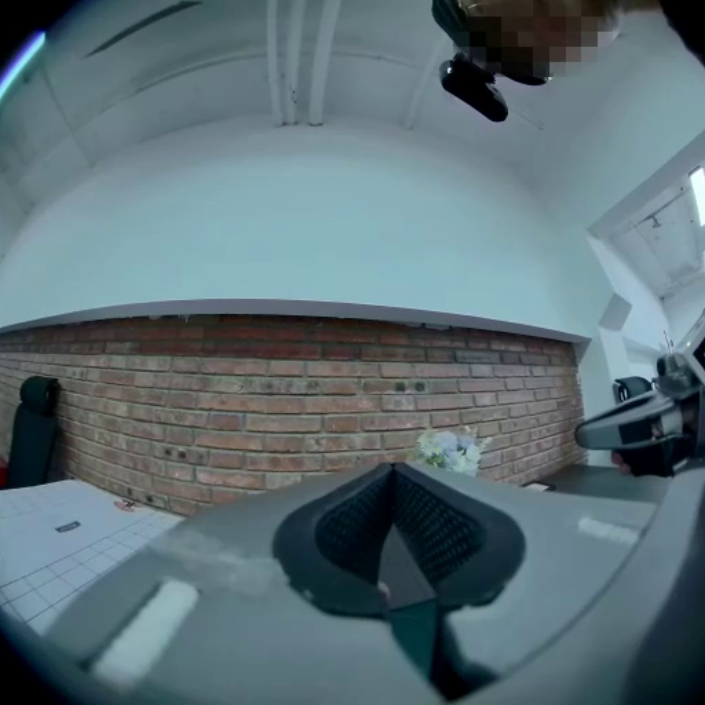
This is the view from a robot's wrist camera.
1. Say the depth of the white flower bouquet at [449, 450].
47.2 cm.
